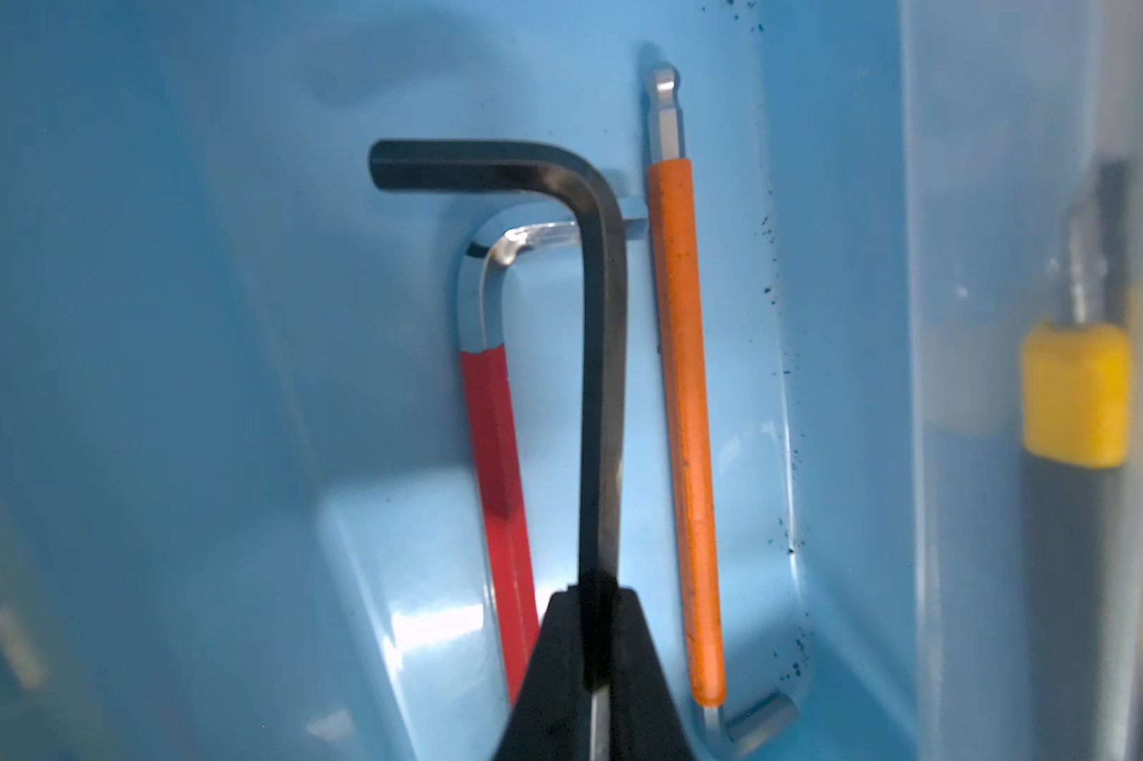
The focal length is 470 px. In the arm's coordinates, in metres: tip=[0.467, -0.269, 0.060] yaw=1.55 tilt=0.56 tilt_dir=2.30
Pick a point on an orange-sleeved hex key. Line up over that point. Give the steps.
Orange-sleeved hex key: pixel (737, 736)
Spot straight below the gripper: (537, 547)
Error right in the picture ≈ 0.077 m
Error up in the picture ≈ -0.086 m
Picture right, in the arm's axes = (cos(yaw), sin(yaw)) = (cos(1.55), sin(1.55)) = (0.021, 1.000)
Picture up, in the arm's axes = (-sin(yaw), cos(yaw)) = (-1.000, 0.021)
Move = error right · picture right + error up · picture up = 0.077 · (0.021, 1.000) + (-0.086) · (-1.000, 0.021) = (0.088, 0.075) m
Target = tip + move = (0.467, -0.269) + (0.088, 0.075) = (0.555, -0.194) m
Distance to move = √(0.088² + 0.075²) = 0.116 m
Lined up to begin with (within 0.02 m)? 0.116 ≥ 0.02, so no
